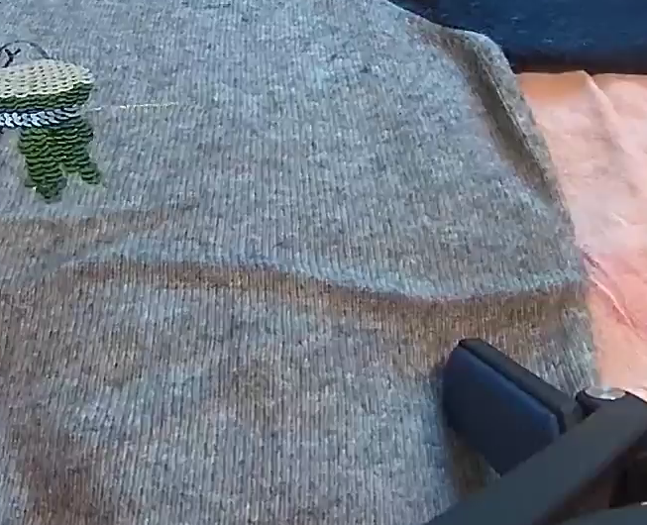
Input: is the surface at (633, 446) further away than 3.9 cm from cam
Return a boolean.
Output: True
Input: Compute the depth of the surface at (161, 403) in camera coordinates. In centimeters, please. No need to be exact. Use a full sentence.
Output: The surface at (161, 403) sits 13 cm from the camera.
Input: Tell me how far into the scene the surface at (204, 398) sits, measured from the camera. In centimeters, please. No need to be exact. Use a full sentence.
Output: The surface at (204, 398) lies at roughly 13 cm from the camera.
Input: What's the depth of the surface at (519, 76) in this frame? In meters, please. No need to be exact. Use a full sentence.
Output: The camera is separated from the surface at (519, 76) by 0.23 m.
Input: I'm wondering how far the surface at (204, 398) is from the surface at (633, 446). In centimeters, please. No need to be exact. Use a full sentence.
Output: The estimated distance from the surface at (204, 398) to the surface at (633, 446) is 8 cm.
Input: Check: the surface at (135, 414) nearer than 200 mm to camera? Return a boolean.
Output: True
